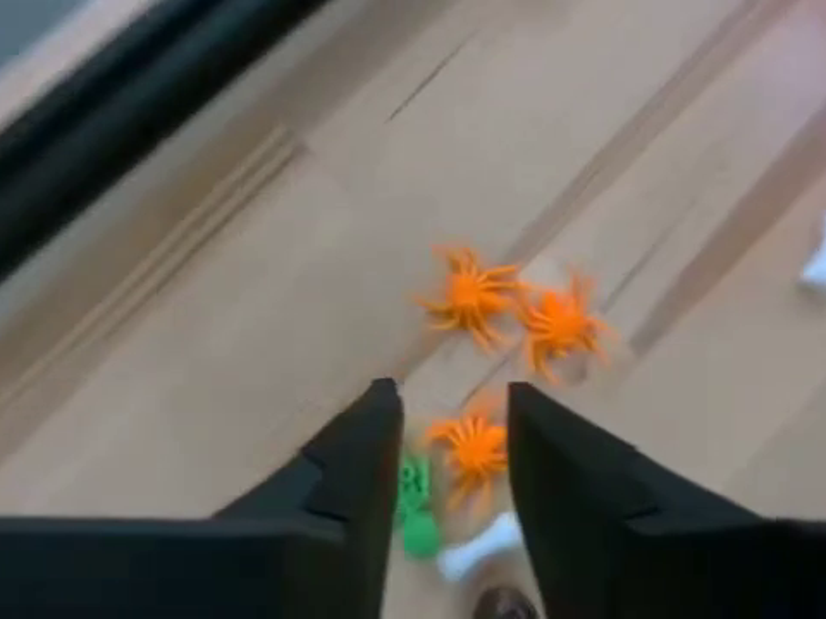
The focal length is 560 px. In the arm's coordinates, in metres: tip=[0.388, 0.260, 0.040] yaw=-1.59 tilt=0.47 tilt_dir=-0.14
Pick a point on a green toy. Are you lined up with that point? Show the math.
Green toy: pixel (413, 499)
Going straight down, the gripper lands at: (437, 403)
Gap right in the image ≈ -0.007 m
Gap up in the image ≈ -0.025 m
Image right, in the arm's axes = (cos(yaw), sin(yaw)) = (cos(-1.59), sin(-1.59)) = (-0.019, -1.000)
Image up, in the arm's axes = (-sin(yaw), cos(yaw)) = (1.000, -0.019)
Move = gap right * image right + gap up * image up = -0.007 * (-0.019, -1.000) + (-0.025) * (1.000, -0.019) = (-0.025, 0.007) m
Target = tip + move = (0.388, 0.260) + (-0.025, 0.007) = (0.363, 0.267) m
Length of the move = sqrt((-0.025)^2 + 0.007^2) = 0.026 m
Lined up (within 0.02 m)? 0.026 >= 0.02, so no
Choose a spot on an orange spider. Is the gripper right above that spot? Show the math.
Orange spider: pixel (468, 442)
Going straight down, the gripper lands at: (437, 403)
Gap right in the image ≈ 0.008 m
Gap up in the image ≈ -0.010 m
Image right, in the arm's axes = (cos(yaw), sin(yaw)) = (cos(-1.59), sin(-1.59)) = (-0.019, -1.000)
Image up, in the arm's axes = (-sin(yaw), cos(yaw)) = (1.000, -0.019)
Move = gap right * image right + gap up * image up = 0.008 * (-0.019, -1.000) + (-0.010) * (1.000, -0.019) = (-0.010, -0.008) m
Target = tip + move = (0.388, 0.260) + (-0.010, -0.008) = (0.378, 0.252) m
Length of the move = sqrt((-0.010)^2 + (-0.008)^2) = 0.013 m
Lined up (within 0.02 m)? 0.013 < 0.02, so yes
